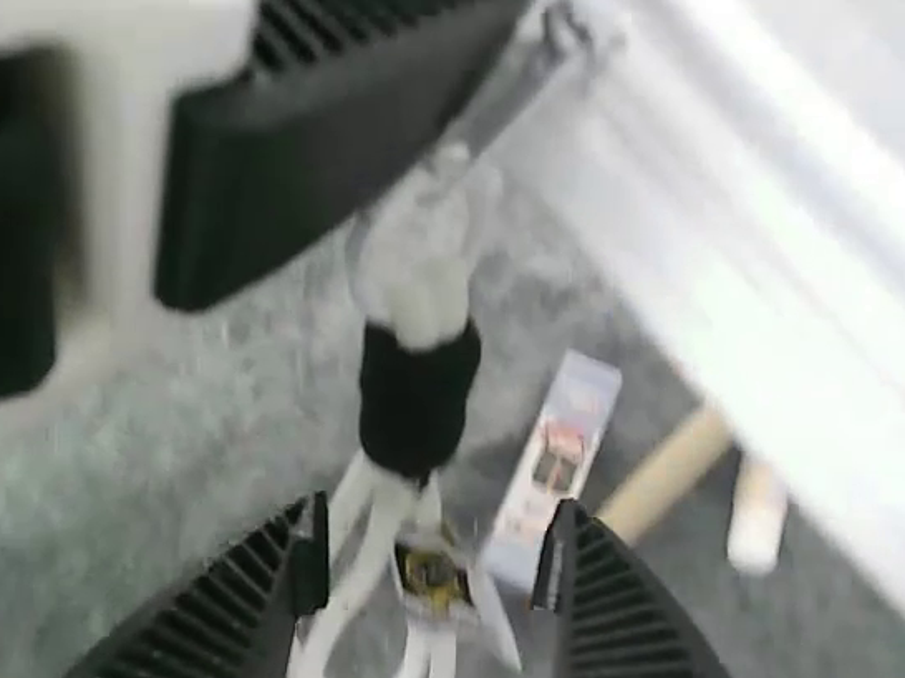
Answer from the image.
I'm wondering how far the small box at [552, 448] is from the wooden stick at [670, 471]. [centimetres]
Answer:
It comes to 3.2 cm.
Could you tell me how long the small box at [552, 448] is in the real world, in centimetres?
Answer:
Around 6.3 cm long.
